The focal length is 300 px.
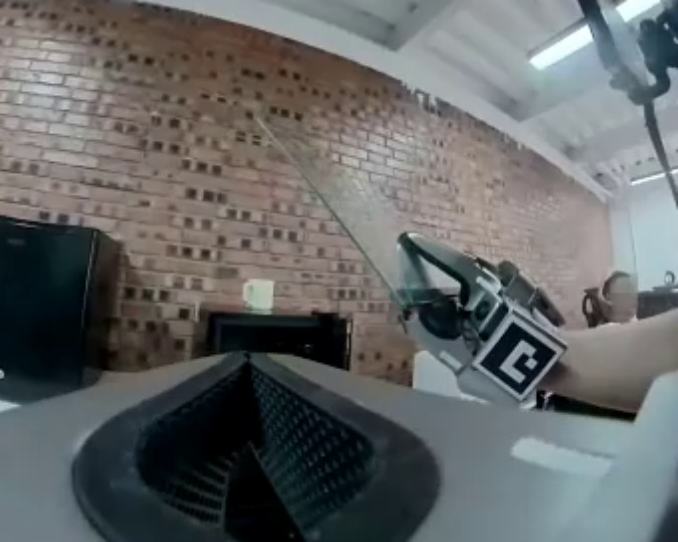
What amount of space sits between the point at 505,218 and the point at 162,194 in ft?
7.99

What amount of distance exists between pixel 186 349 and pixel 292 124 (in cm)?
111.8

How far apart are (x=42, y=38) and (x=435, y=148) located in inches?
89.98

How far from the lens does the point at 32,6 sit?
55.9 cm

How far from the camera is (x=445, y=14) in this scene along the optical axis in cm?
150.7

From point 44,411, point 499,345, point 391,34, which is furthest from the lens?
point 391,34

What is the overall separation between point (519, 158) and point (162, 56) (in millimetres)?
2995

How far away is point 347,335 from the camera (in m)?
0.92

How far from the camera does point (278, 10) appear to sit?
130.2 centimetres

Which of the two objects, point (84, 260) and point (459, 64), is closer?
point (84, 260)

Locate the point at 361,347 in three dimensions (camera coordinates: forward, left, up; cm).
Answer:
(153.1, -11.7, -37.4)

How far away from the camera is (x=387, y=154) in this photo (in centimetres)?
167.2

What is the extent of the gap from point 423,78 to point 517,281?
2179 millimetres

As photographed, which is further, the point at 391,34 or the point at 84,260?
the point at 391,34

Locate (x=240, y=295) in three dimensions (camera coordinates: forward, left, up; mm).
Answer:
(1183, 389, -109)

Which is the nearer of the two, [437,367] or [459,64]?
[437,367]

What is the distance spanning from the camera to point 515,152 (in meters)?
2.64

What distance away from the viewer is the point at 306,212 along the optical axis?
4.466 ft

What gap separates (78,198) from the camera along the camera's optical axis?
0.81 meters

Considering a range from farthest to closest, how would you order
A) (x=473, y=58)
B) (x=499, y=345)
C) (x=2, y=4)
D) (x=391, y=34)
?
(x=473, y=58), (x=391, y=34), (x=2, y=4), (x=499, y=345)

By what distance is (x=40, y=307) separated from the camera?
499mm

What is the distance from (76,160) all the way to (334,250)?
3.885 ft

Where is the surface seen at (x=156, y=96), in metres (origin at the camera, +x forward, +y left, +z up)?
(0.959, 0.730, 0.727)
